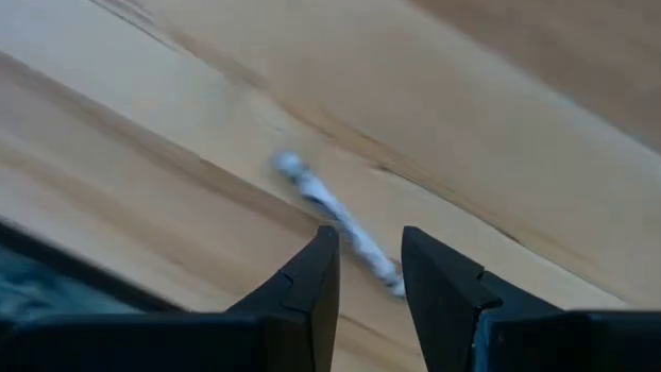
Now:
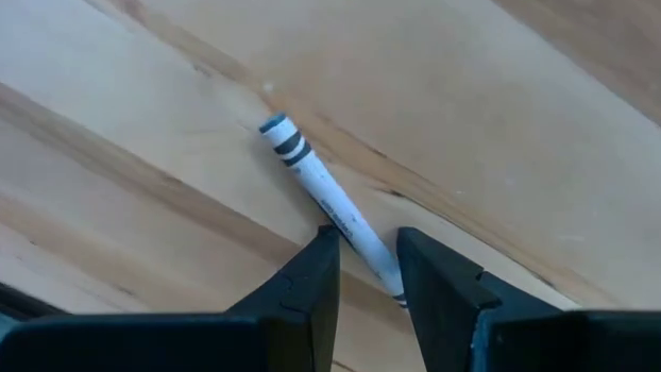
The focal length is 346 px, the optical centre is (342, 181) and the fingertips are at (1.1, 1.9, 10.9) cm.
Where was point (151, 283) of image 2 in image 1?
[196, 255]
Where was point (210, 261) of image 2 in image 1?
[241, 233]
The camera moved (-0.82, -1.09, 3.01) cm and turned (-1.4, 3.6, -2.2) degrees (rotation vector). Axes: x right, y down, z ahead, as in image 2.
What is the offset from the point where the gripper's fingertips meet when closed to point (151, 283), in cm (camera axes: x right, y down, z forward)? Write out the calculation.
In image 1: (196, 255)
Lens distortion: small
Without the rotation = (196, 255) rotated by (1.4, -3.6, 2.2) degrees = (168, 242)
Parallax in y = 242 - 283 = -41 px
Pixels from centre = 242 - 181 = 61 px
Depth = (focal length * move down - pixels from centre * move ahead) / parallax = (346 * (-1.09) - 61 * 3.01) / (-41) = (-377.14 - 183.61) / (-41) = -560.75 / (-41) = 13.7 cm
Right of the camera ~ -7.7 cm
Down from the camera ~ 4.1 cm
Offset = (right, down, depth) - fingertips = (-7.7, 4.1, 13.7) - (1.1, 1.9, 10.9) = (-8.8, 2.2, 2.8) cm
Between the fingers? no
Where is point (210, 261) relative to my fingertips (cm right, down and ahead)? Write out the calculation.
In image 1: (241, 233)
Lens distortion: small
Without the rotation = (241, 233) rotated by (1.4, -3.6, 2.2) degrees = (216, 221)
Parallax in y = 221 - 261 = -40 px
Pixels from centre = 221 - 181 = 40 px
Depth = (focal length * move down - pixels from centre * move ahead) / parallax = (346 * (-1.09) - 40 * 3.01) / (-40) = (-377.14 - 120.4) / (-40) = -497.54 / (-40) = 12.4 cm
Right of the camera = (x - centre x) * depth / focal length = (210 - 342) * 12.4 / 346 = -4.7 cm
Down from the camera = (y - centre y) * depth / focal length = (261 - 181) * 12.4 / 346 = 2.9 cm
Offset = (right, down, depth) - fingertips = (-4.7, 2.9, 12.4) - (1.1, 1.9, 10.9) = (-5.8, 1.0, 1.5) cm
Between the fingers? no
